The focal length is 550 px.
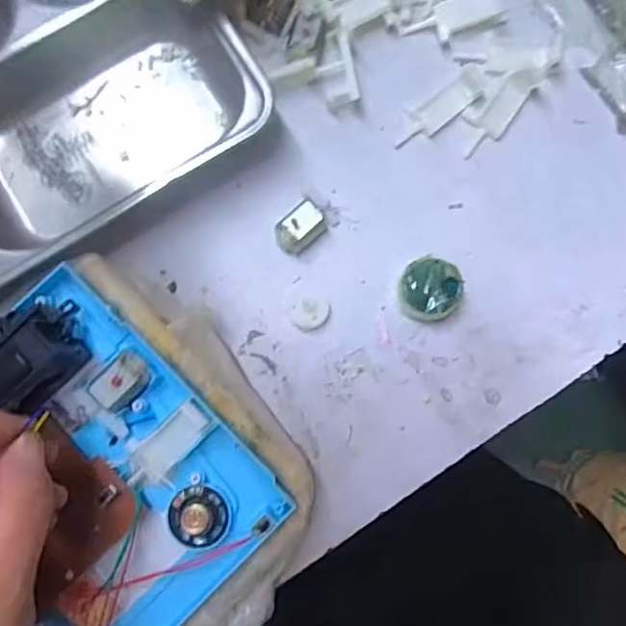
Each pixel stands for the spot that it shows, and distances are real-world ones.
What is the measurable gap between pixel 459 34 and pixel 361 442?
0.242 m

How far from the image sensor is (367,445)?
0.991ft

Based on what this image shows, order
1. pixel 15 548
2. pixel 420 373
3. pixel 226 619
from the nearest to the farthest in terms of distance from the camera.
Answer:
pixel 15 548
pixel 226 619
pixel 420 373

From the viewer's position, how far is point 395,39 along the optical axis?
326 millimetres

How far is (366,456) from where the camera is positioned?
0.301 meters

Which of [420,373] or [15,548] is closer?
[15,548]

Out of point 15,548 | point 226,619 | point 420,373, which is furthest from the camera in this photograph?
point 420,373

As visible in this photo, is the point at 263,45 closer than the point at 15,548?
No

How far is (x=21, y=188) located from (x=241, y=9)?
0.159 meters

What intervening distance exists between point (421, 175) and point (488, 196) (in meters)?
0.040

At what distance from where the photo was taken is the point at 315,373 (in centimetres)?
30.7

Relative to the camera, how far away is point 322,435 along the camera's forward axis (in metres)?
0.303

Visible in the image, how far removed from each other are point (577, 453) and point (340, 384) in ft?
2.659

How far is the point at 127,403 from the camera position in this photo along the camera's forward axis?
0.866 ft

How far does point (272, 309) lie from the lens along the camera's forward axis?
31.0 cm

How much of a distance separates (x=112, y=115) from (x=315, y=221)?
0.135 meters

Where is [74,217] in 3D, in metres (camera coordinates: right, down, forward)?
(-0.132, -0.053, 0.306)

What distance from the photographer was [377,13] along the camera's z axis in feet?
1.034

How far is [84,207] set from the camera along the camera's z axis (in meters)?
0.309

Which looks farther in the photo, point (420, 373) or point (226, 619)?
point (420, 373)

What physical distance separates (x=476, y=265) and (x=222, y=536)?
195 millimetres

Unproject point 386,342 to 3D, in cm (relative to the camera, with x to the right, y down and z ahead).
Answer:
(4.1, 1.6, 30.9)

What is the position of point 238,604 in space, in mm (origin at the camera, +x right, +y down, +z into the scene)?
(-36, 140, 266)
